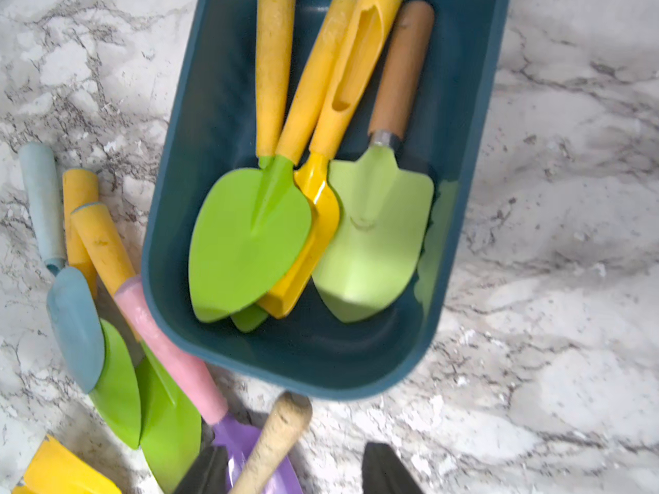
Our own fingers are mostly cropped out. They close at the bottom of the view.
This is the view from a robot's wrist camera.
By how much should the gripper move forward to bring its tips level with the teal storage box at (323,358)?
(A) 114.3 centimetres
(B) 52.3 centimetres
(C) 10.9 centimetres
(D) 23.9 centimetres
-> (C) 10.9 centimetres
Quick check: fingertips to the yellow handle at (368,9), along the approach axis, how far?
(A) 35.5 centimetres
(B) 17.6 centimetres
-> (B) 17.6 centimetres
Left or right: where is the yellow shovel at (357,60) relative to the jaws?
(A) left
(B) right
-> (B) right
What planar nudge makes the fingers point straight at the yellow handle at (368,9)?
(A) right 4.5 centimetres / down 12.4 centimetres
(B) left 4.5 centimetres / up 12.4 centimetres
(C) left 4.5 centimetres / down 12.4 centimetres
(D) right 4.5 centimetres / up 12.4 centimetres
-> (D) right 4.5 centimetres / up 12.4 centimetres
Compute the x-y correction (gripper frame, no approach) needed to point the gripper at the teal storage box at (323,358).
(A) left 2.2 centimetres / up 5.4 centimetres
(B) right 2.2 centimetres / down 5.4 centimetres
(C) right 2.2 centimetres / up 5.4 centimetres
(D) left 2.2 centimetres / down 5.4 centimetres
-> (B) right 2.2 centimetres / down 5.4 centimetres
